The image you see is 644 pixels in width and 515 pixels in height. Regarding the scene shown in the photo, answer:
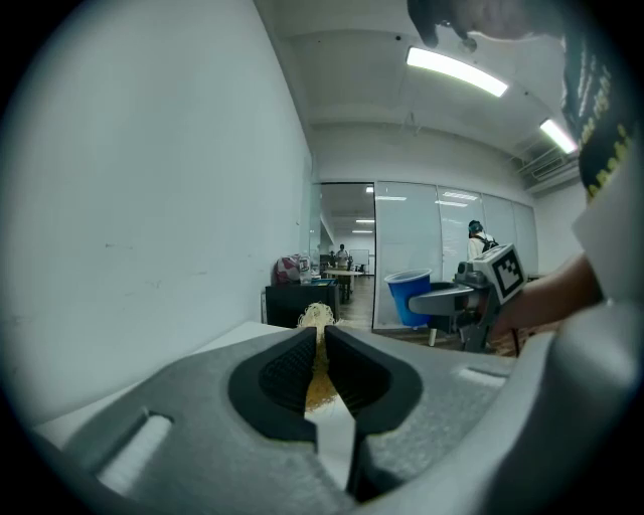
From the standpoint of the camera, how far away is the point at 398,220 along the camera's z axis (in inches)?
85.26

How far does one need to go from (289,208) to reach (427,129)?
3.024 metres

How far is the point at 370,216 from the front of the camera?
111.34 inches

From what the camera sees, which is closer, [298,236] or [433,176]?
[298,236]

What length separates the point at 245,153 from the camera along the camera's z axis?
58.5 cm

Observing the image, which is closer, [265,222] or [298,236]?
[265,222]

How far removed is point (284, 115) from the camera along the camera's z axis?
3.046 ft

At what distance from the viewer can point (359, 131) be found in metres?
2.206

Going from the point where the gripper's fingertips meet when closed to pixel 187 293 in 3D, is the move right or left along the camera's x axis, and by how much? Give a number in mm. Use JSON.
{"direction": "left", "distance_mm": 405}

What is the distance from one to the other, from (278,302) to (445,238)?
2630 mm

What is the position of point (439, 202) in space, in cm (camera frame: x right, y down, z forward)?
(195.8, -85.7, 206.5)

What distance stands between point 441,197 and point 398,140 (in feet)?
4.031

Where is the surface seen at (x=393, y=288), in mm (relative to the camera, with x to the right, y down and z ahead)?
(105, 48, 203)

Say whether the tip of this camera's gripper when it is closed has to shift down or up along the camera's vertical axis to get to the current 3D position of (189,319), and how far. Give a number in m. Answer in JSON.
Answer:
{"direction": "down", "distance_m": 0.145}

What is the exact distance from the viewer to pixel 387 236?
2187mm

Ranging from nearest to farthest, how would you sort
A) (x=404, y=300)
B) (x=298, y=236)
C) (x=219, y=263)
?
(x=404, y=300) < (x=219, y=263) < (x=298, y=236)

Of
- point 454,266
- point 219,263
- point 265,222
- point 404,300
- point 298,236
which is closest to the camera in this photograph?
point 404,300

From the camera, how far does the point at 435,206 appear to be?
2.077m

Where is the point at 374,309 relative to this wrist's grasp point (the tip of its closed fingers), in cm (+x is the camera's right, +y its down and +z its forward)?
(82.8, 79.4, 208.2)

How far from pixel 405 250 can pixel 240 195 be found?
7.411 ft

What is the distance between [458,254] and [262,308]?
113.97 inches

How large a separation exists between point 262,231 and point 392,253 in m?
1.970

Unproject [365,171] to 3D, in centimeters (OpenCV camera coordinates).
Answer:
(72.7, -133.8, 221.7)

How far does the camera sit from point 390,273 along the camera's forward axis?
7.108 ft

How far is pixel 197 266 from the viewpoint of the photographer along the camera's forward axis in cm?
40.5

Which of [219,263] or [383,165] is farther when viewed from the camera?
[383,165]

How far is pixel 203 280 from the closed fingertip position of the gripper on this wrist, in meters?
0.507
